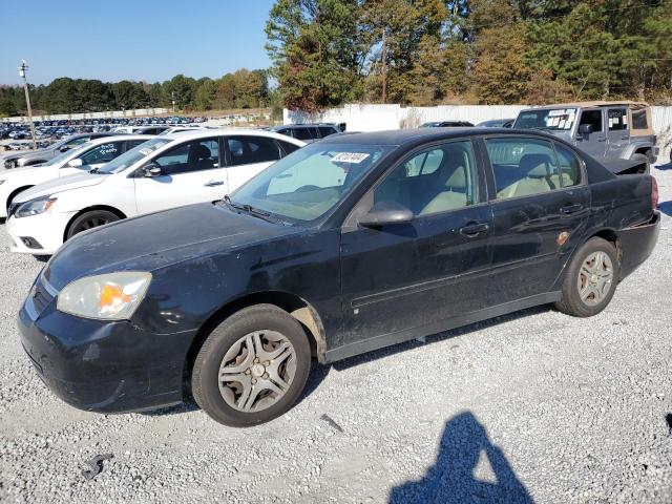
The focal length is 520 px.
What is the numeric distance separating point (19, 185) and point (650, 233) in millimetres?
9618

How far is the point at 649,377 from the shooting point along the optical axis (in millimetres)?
3463

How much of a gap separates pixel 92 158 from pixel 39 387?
742 centimetres

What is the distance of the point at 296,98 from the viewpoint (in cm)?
4719

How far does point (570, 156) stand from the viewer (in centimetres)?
429

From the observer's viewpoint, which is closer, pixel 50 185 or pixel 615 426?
pixel 615 426

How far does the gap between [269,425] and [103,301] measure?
1.16m

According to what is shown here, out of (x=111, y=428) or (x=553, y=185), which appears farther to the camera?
(x=553, y=185)

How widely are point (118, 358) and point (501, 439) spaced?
2.06 metres

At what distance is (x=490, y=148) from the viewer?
388 cm

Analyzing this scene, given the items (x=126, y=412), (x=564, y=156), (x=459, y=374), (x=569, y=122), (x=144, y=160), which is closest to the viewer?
(x=126, y=412)

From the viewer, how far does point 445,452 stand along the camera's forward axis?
2.74 meters

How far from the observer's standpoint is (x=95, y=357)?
2.59 m

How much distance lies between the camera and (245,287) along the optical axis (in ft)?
9.32

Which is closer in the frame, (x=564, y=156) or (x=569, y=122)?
(x=564, y=156)

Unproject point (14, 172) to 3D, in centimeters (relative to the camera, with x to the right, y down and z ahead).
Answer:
(-591, -146, 955)

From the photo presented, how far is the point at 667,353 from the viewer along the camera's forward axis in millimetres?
3801

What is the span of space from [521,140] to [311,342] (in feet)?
7.66

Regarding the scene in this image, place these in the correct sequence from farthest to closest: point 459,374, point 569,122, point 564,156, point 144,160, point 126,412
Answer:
point 569,122
point 144,160
point 564,156
point 459,374
point 126,412

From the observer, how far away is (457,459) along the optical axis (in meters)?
2.68

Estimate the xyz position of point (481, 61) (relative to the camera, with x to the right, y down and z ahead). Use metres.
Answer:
(12.33, -16.16, 44.09)

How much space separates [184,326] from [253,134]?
5.16 meters

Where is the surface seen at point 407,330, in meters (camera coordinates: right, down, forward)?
(0.47, 0.52, 3.43)
